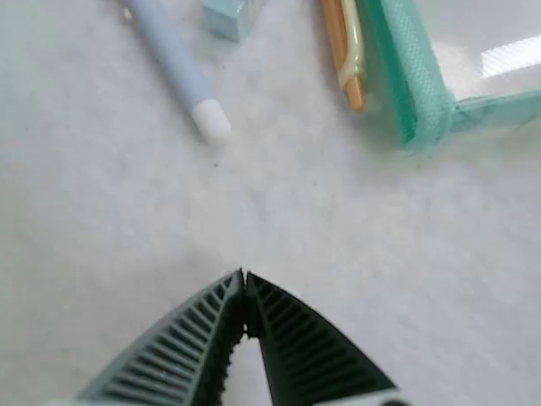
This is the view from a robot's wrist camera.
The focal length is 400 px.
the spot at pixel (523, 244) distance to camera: 7.0 in.
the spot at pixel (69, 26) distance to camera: 7.6 in.
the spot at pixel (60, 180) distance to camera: 7.2 in.
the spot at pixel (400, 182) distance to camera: 7.1 in.
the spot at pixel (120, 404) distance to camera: 3.0 in.
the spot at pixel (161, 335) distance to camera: 3.7 in.
